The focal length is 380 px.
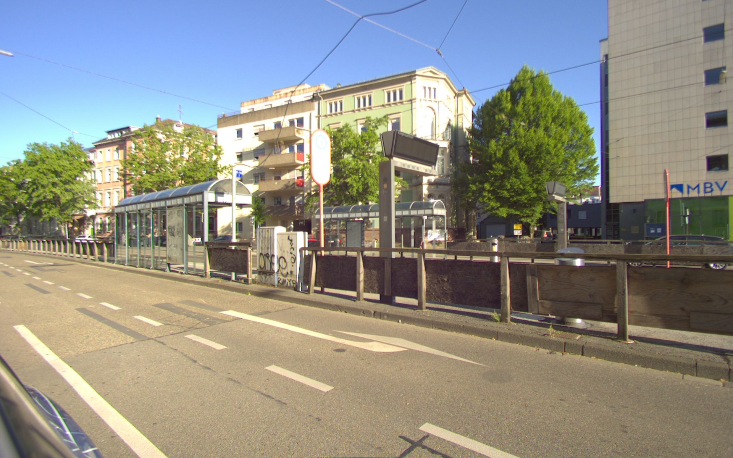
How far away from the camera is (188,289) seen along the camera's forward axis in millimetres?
10009

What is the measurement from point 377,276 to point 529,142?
25481mm

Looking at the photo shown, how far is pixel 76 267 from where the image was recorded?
17567mm

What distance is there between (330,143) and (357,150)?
22.9 meters

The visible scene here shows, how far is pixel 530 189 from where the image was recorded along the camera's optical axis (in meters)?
28.9

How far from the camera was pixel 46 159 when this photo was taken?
52105 mm

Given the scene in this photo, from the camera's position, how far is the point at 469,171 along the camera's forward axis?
32.3 metres

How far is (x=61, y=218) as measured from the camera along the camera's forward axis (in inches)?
2205

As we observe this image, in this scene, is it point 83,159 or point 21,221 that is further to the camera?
point 21,221

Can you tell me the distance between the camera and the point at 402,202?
36.1 meters

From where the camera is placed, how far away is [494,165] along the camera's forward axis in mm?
29423

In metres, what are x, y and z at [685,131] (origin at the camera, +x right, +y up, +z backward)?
(25.94, 7.51, -30.43)

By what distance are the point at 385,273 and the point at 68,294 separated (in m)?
8.22

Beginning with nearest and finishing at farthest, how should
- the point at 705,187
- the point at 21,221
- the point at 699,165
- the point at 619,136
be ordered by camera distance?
the point at 705,187 < the point at 699,165 < the point at 619,136 < the point at 21,221

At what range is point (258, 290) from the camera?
29.9ft

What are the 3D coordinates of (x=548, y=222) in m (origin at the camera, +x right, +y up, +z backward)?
(33.35, 0.93, -67.77)

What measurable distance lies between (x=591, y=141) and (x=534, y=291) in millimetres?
30959

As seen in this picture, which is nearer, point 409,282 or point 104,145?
point 409,282

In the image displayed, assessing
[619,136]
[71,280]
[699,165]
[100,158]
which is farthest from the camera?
[100,158]

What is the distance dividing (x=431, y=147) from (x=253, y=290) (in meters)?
5.20

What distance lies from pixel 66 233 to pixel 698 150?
85276 mm

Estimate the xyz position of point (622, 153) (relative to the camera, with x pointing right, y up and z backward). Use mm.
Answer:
(22834, 6309, -33199)

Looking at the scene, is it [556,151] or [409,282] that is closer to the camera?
[409,282]
